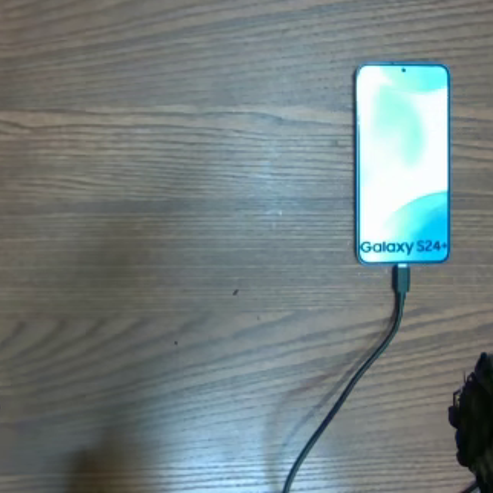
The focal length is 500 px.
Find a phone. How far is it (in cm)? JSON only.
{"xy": [401, 88], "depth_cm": 39.1}
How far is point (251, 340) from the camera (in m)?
0.398
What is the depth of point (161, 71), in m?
0.386
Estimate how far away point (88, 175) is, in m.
0.385
